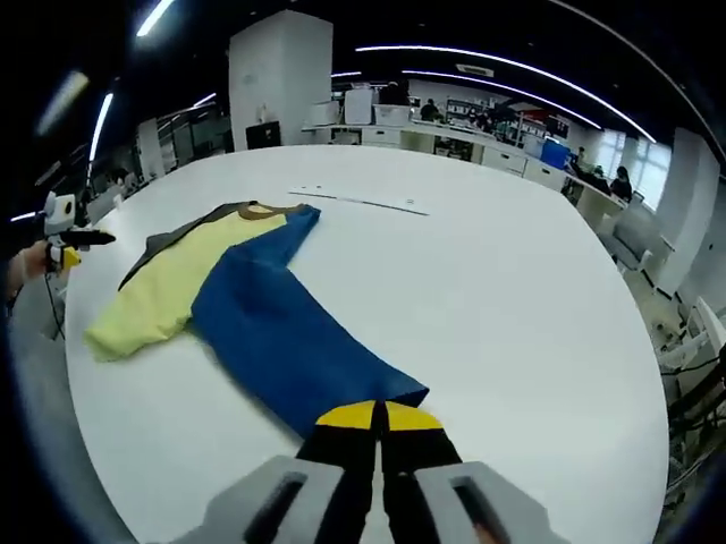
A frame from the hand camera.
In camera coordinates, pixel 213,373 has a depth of 161 mm.
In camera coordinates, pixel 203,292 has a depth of 181 mm.
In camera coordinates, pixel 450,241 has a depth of 322 mm.
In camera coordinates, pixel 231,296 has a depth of 179 mm.
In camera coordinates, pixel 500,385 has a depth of 153 mm.
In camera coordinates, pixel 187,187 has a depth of 606 mm.
